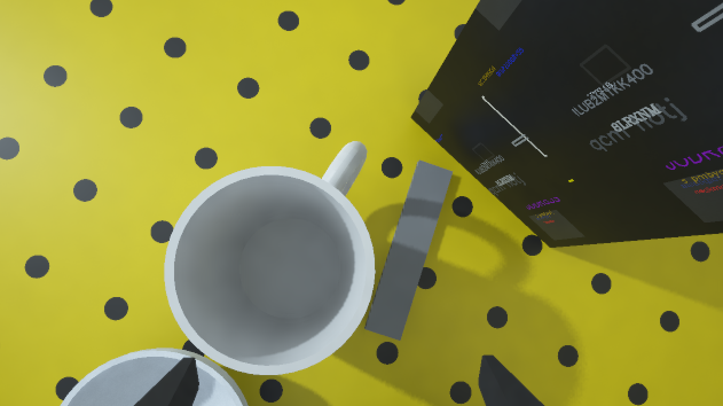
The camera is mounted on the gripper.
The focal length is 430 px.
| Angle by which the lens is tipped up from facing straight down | 10° |
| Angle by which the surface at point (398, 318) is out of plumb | 90° |
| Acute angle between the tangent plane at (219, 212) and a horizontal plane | 89° |
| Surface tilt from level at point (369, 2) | 0° |
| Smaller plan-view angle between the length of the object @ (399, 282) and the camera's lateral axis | 72° |
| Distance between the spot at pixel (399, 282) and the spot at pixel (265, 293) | 0.08 m |
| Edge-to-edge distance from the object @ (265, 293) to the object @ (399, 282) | 0.02 m |
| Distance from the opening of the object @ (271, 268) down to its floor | 0.10 m |
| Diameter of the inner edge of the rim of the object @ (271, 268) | 0.07 m |
